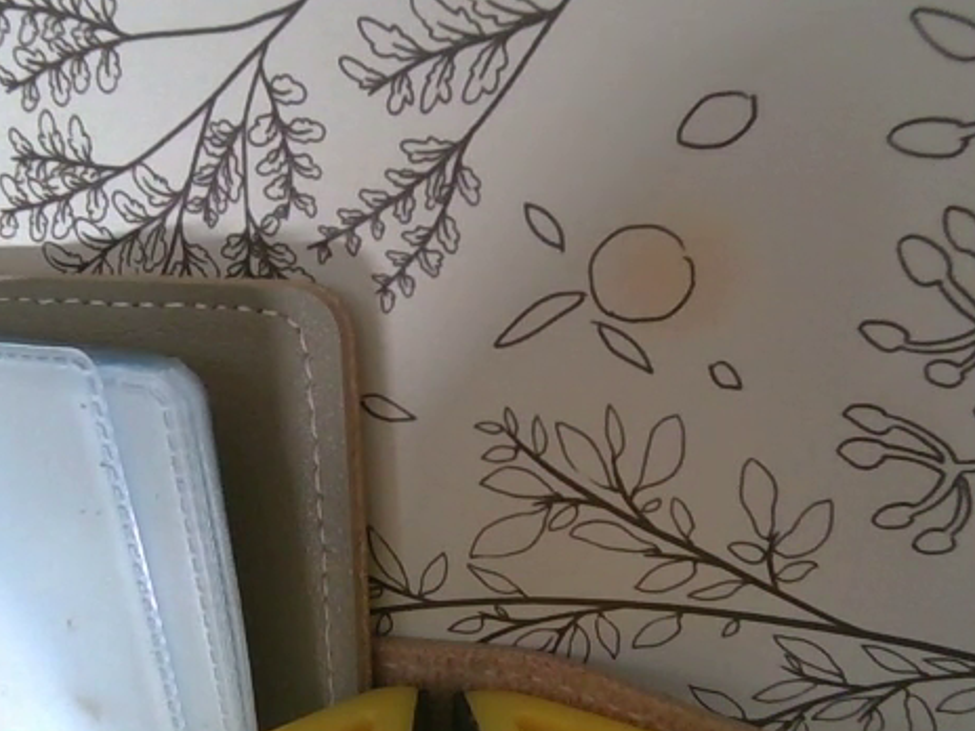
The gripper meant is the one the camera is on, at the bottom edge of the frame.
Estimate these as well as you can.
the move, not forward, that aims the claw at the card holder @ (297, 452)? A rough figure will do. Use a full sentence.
You point straight at the card holder @ (297, 452) after moving 2 cm to the left and 3 cm up.

